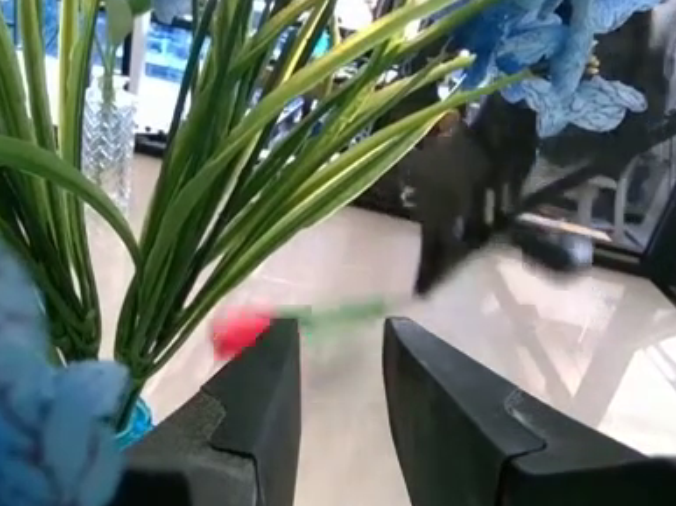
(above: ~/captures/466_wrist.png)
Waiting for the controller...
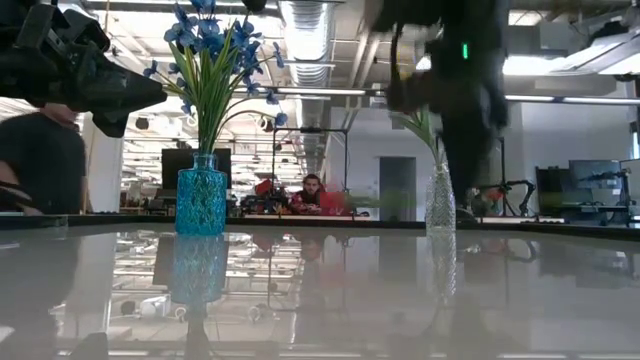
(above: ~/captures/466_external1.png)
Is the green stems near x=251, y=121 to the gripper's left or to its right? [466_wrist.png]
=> Left
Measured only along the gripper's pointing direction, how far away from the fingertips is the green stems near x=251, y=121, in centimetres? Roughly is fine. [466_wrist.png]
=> 3 centimetres
